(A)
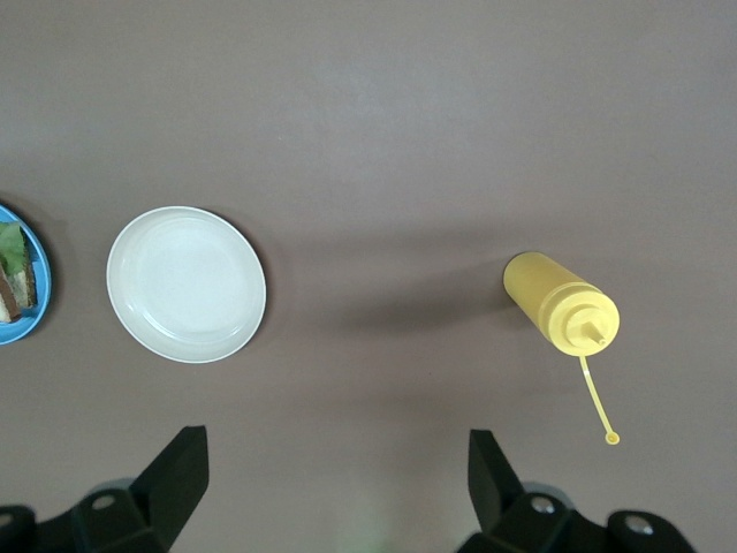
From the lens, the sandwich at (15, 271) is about 549 mm away.
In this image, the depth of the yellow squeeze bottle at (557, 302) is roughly 389 mm.
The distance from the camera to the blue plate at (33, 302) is 566 mm.
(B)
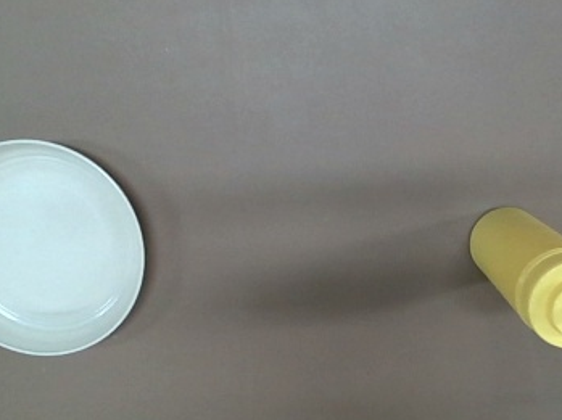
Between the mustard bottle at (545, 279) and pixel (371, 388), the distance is 247 mm.
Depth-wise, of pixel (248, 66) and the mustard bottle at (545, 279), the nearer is the mustard bottle at (545, 279).
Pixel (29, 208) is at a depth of 569 mm.
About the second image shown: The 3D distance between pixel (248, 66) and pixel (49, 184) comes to 208 mm.
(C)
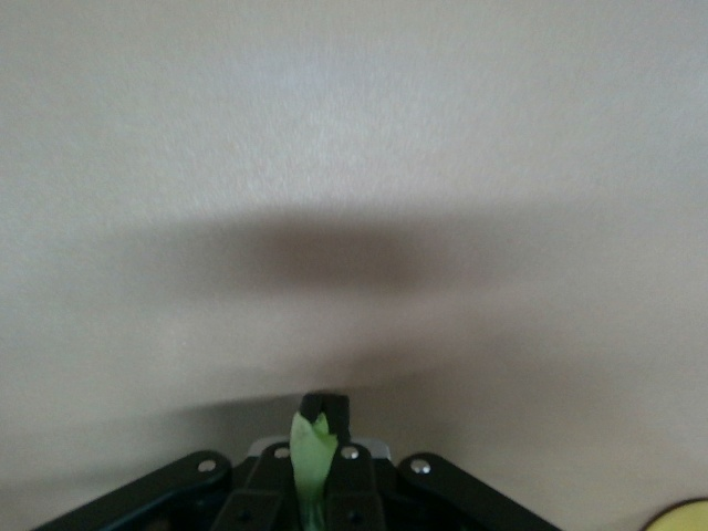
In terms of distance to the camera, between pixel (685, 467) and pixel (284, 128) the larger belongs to pixel (685, 467).
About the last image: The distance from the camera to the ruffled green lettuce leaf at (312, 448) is 122 mm.
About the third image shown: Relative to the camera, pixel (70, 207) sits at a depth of 147 mm.
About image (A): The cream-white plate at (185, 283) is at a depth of 561 mm.
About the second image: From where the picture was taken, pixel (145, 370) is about 600 mm away.
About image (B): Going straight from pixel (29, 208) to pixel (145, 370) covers 187 mm.
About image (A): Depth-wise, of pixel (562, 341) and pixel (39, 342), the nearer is pixel (562, 341).
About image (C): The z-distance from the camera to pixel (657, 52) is 145 mm.
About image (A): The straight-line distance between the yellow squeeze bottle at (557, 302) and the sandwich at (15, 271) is 628 mm.
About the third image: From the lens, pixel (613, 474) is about 169 mm away.
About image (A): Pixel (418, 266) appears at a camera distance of 547 mm.
